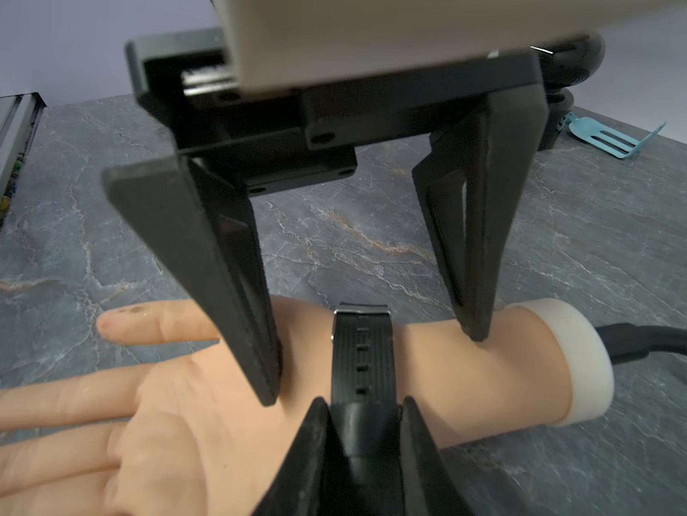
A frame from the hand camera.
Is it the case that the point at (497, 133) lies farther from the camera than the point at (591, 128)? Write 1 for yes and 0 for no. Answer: 0
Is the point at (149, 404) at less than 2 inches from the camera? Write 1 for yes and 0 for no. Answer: 0
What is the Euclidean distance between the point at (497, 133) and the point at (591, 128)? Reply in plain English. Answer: About 16.8 inches.
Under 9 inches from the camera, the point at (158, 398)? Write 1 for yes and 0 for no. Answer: 1
